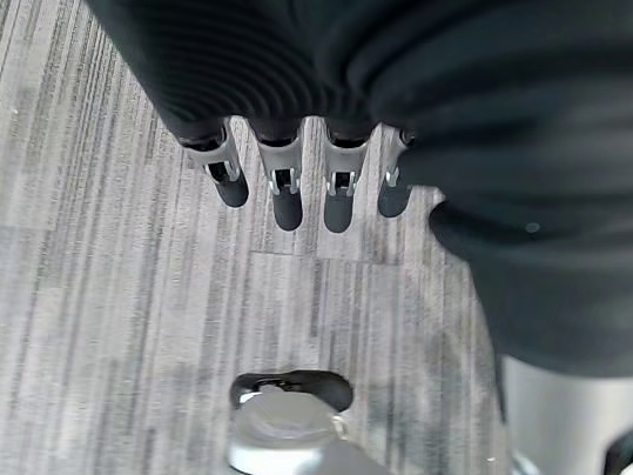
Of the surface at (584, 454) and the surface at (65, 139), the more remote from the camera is the surface at (65, 139).
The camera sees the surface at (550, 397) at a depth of 3.0 inches.
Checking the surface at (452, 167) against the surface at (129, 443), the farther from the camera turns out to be the surface at (129, 443).
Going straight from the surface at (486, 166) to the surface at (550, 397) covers 2.1 inches.
